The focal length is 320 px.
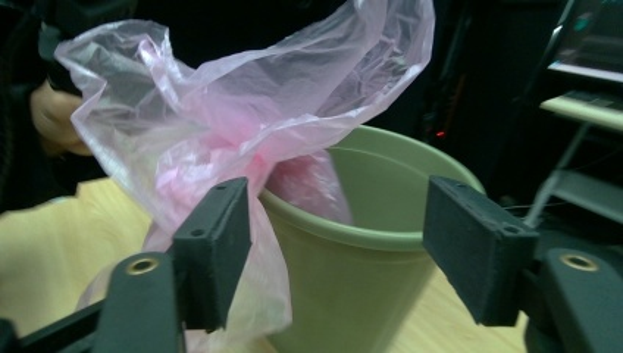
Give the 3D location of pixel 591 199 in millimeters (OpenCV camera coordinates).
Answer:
(1396, 114, 1578)

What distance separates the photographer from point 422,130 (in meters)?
1.96

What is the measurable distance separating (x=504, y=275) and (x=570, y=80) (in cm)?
190.8

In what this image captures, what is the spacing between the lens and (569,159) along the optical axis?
1584 millimetres

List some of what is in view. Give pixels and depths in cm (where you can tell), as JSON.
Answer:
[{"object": "bin", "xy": [353, 280], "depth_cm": 23.2}, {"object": "bag", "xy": [221, 125]}]

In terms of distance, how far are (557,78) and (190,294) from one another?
1.94 metres

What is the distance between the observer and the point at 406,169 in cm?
37.2

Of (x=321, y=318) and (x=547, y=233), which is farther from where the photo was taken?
(x=547, y=233)

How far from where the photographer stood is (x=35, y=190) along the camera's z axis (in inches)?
10.55

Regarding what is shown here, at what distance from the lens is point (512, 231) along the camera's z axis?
7.0cm

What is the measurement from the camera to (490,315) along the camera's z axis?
0.240ft

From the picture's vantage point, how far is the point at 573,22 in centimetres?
144.9

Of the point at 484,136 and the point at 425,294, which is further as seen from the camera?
the point at 484,136

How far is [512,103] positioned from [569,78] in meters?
0.28

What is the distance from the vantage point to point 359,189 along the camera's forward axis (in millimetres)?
408

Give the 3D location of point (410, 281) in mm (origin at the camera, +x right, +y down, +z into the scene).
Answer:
(77, 82, 248)
